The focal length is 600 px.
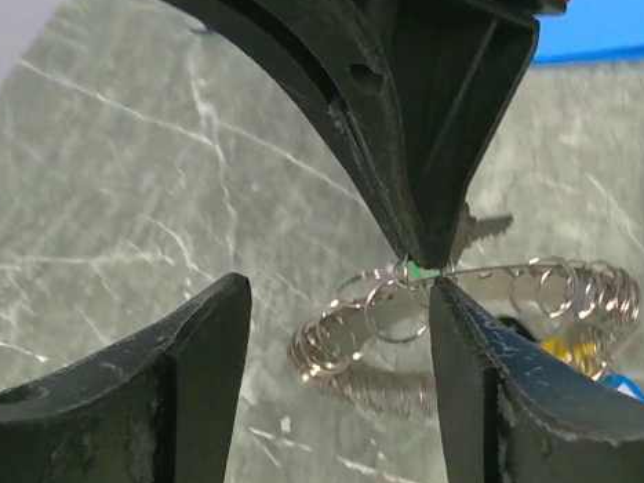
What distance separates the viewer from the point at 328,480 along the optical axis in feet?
1.08

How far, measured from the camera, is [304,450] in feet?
1.12

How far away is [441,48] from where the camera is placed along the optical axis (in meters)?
0.16

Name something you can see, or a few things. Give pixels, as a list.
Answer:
- keyring (599, 294)

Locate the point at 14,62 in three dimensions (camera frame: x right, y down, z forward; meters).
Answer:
(-0.330, -0.193, 0.653)

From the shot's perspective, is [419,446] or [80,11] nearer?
[419,446]

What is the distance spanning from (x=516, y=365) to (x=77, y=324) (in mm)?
414

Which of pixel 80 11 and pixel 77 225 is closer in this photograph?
pixel 77 225

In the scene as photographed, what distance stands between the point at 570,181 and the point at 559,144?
30mm

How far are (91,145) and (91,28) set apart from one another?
17.5cm

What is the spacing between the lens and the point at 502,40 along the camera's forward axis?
0.535ft

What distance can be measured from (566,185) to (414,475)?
0.639 feet

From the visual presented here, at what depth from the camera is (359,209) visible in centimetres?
40.8

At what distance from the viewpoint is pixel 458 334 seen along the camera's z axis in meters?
0.11

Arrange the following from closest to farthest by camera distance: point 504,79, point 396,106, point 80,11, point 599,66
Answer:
point 396,106 < point 504,79 < point 599,66 < point 80,11

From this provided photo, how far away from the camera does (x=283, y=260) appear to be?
1.345 ft

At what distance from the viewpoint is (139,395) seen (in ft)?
0.27

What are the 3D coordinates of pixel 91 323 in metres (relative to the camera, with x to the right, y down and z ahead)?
(-0.164, 0.059, 0.442)
